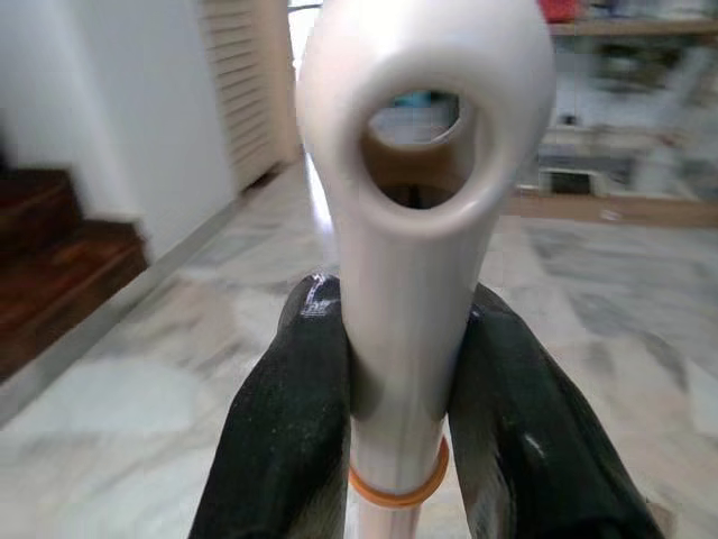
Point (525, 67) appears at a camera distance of 2.2 inches.
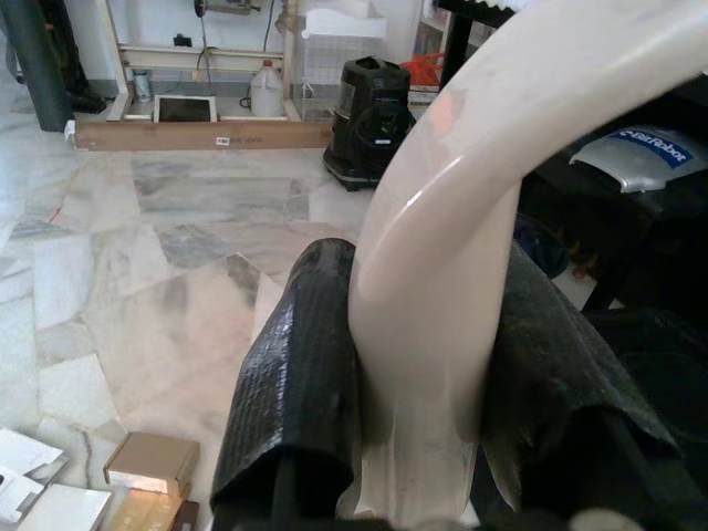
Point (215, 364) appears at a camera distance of 37.0 inches.
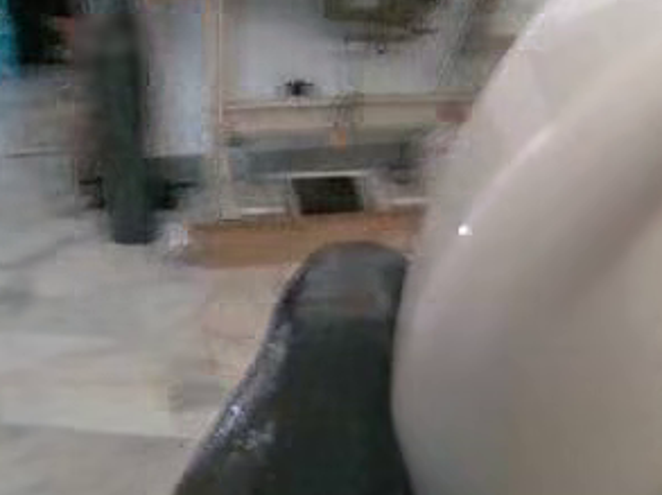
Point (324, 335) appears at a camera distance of 2.7 inches.
